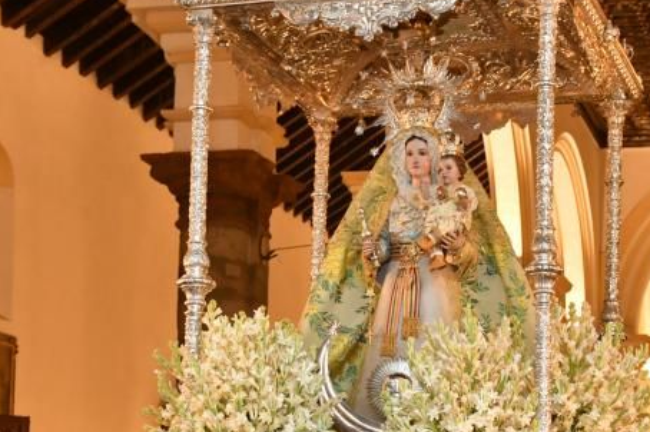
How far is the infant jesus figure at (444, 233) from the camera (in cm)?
700.4
